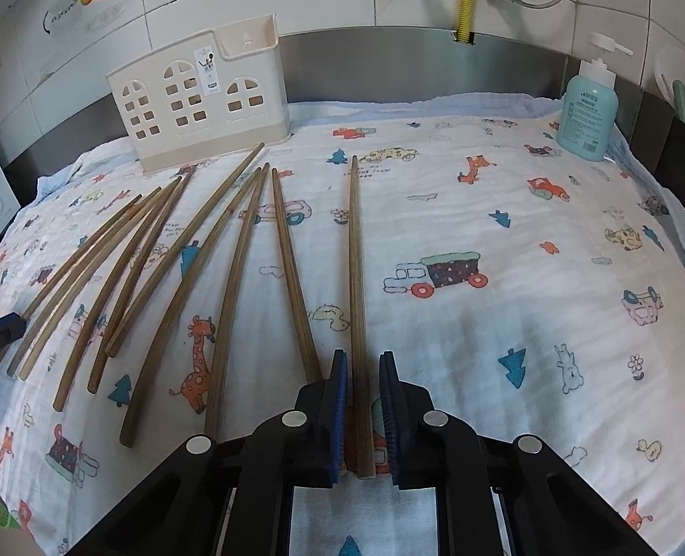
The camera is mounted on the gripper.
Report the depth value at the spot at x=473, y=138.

about 27.9 centimeters

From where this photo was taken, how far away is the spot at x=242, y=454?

about 6.5 centimeters

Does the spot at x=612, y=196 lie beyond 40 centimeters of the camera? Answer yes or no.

no

